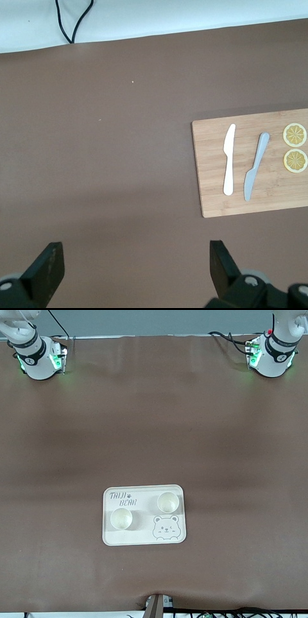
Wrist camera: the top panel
1. Estimate how far the surface at <118, 70> lies from the wooden cutting board @ <266, 199> in the physical scene. Answer in centimeters. Round it.
They're about 49 cm apart.
2. In this picture, how far from the camera is the wooden cutting board @ <266, 199>? Answer in centimeters. Round it.
It's 60 cm away.
3. what depth is the surface at <118, 70> at
Answer in centimeters. Round it.
Depth: 63 cm.
4. Depth to the surface at <202, 167>, please. Answer in centimeters. Round it.
61 cm or so.
5. How far away from the viewer does the surface at <116, 144> sit? Answer in centimeters. Round it.
The surface at <116, 144> sits about 62 cm away.
6. Looking at this photo, what's the depth of the surface at <59, 219>? Answer in centimeters. Round it.
About 62 cm.
7. I'd like the distance from the camera to the surface at <180, 93>. Answer in centimeters. Round it.
Around 63 cm.
8. What's the camera depth reading for the surface at <202, 219>? Answer in centimeters. Round it.
61 cm.
